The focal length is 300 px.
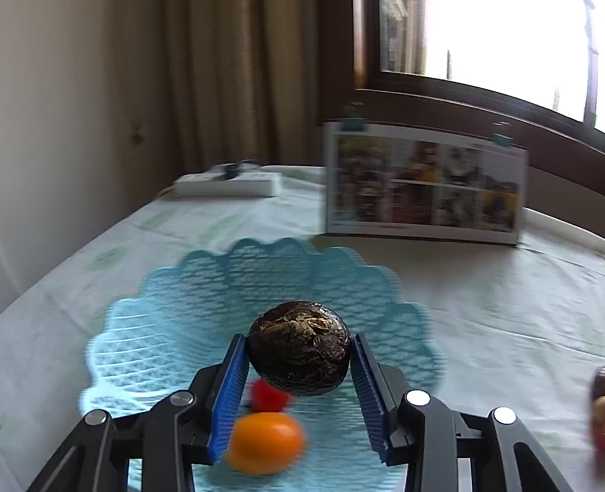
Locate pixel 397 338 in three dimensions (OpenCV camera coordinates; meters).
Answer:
(0.063, 0.060, 0.182)

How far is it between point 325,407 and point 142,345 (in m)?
0.138

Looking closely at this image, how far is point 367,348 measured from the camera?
0.337 ft

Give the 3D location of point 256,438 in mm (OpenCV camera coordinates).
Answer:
(-23, 97, 127)

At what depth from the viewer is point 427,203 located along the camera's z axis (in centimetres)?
35.3

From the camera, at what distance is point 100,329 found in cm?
23.3

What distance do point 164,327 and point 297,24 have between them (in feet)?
2.530

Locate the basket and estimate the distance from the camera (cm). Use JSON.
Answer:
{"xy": [184, 299], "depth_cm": 22.6}

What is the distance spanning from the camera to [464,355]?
207 millimetres

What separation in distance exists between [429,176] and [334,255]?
19.9 cm

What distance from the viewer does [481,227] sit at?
1.155ft

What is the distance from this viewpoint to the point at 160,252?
346mm

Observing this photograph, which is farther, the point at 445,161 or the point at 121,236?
the point at 121,236

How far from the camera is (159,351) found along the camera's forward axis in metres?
0.194

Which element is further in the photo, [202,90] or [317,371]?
[202,90]

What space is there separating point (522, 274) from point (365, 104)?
0.609 metres

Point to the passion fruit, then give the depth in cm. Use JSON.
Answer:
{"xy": [299, 348], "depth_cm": 10.3}

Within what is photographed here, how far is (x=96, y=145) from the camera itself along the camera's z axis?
1.919ft

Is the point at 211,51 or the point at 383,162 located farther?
the point at 211,51
